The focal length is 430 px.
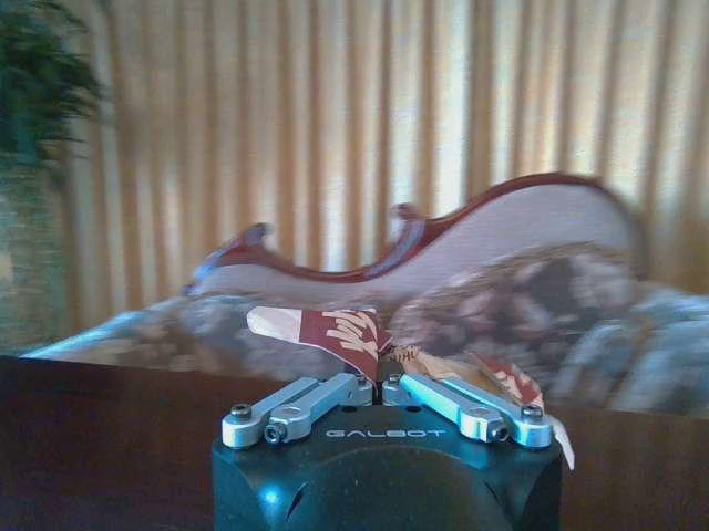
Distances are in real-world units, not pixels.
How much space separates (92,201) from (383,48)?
5.757 feet

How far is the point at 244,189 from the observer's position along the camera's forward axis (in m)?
2.226

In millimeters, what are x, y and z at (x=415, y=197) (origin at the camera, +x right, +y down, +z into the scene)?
(316, -337, 2061)

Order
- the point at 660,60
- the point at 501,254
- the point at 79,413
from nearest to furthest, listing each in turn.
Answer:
the point at 79,413, the point at 501,254, the point at 660,60

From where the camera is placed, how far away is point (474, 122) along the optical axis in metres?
1.968

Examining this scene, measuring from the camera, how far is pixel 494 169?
2.012 meters

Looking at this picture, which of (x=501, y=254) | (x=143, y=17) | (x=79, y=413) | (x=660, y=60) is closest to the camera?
(x=79, y=413)

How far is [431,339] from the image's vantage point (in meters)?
1.300

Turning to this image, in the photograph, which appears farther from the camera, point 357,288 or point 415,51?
point 415,51

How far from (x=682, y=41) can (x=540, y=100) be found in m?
0.582

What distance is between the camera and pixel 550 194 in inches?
57.28

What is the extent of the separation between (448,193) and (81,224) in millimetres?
2004

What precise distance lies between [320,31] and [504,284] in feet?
4.958

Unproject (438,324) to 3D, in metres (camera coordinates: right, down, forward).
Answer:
(0.267, 0.171, 1.309)

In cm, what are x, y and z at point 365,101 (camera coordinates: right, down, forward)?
(7.3, -79.1, 204.1)

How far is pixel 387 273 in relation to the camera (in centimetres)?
161.6

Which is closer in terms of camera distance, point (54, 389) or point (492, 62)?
point (54, 389)

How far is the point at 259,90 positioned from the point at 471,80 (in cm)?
100.8

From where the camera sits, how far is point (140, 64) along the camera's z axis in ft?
7.270

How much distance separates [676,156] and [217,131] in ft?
6.980

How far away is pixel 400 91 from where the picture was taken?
2006 mm

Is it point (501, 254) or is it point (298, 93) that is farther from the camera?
point (298, 93)

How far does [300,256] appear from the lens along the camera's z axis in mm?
2215
